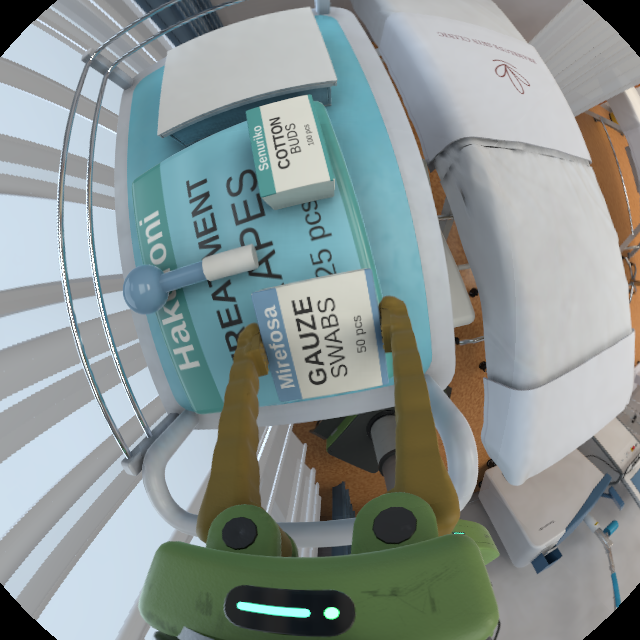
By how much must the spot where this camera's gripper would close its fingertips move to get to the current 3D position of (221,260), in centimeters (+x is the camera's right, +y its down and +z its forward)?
(-8.3, -5.4, 1.9)

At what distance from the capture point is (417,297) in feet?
0.90

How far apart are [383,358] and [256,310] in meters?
0.08

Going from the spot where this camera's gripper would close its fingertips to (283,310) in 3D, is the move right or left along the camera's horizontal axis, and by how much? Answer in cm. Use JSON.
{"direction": "left", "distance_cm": 2.3}

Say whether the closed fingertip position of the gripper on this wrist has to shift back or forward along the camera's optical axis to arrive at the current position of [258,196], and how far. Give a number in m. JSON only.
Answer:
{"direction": "forward", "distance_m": 0.030}

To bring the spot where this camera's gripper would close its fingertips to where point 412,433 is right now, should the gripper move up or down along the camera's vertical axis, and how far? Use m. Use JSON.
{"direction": "down", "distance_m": 0.028}

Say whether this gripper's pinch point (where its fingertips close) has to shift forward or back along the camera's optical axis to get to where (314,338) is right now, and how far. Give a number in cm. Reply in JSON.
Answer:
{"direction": "back", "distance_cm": 2.3}

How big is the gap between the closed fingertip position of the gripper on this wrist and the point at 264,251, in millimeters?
92

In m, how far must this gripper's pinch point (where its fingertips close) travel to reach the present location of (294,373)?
0.04

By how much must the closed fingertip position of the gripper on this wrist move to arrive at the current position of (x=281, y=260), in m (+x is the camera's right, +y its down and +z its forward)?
(-0.036, -0.057, 0.041)

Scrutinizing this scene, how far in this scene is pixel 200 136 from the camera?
233mm

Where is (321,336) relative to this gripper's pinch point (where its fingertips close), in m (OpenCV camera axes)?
(-0.001, 0.005, -0.023)

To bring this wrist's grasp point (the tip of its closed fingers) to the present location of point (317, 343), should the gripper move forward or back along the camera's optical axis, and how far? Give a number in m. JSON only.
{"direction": "back", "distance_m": 0.022}

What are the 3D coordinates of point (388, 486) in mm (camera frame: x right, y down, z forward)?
(231, 561, 690)

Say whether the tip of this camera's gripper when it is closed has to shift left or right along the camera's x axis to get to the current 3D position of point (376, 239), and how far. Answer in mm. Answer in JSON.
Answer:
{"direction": "right", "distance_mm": 61}

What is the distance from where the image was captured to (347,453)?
1100 millimetres

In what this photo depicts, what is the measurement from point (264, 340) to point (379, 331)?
0.232ft

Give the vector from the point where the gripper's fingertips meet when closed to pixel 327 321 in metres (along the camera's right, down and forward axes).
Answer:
(0.003, -0.004, -0.025)

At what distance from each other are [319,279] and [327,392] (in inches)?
2.84

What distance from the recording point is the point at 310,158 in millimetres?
154
